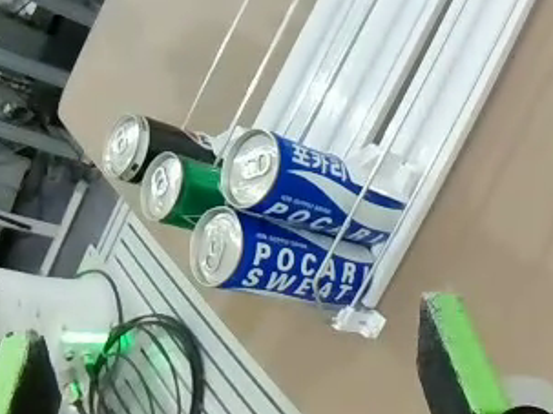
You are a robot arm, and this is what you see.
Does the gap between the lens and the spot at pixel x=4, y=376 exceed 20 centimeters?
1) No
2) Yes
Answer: 1
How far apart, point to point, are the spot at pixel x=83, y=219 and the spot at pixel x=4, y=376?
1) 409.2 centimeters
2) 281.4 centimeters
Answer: 2
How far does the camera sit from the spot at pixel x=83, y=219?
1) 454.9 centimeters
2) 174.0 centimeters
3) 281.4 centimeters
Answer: 3
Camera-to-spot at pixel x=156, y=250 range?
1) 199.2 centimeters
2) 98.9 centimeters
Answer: 2
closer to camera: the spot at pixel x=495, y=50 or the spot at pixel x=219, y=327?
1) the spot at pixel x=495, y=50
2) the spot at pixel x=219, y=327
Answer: 1
